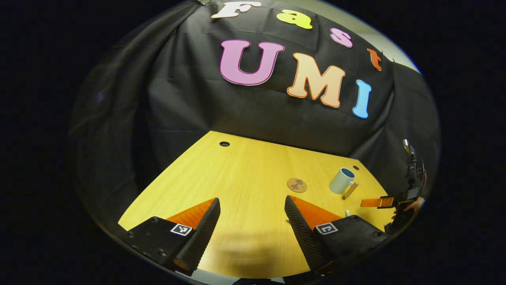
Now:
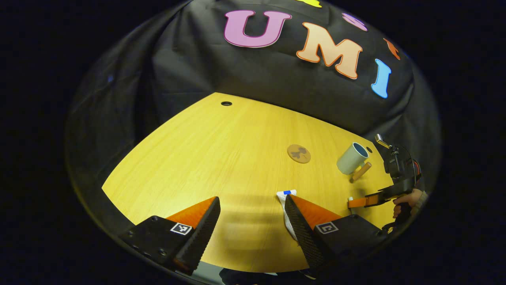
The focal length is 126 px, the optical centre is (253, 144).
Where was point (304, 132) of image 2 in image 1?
[297, 164]
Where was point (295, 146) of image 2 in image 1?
[293, 179]
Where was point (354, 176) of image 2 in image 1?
[346, 194]
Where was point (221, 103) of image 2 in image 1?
[219, 143]
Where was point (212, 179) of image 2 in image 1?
[233, 217]
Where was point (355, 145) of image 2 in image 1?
[342, 170]
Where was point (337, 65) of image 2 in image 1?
[322, 97]
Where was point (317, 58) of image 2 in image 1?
[305, 93]
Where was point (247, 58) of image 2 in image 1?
[241, 97]
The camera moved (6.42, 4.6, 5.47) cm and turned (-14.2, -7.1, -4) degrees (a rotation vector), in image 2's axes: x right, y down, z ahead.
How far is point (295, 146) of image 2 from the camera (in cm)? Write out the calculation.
In image 1: (293, 179)
Lens distortion: too large to triangulate
Depth by eye ≈ 42.2 cm
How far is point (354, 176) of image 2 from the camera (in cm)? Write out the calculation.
In image 1: (346, 194)
Lens distortion: too large to triangulate
Depth by eye ≈ 30.9 cm
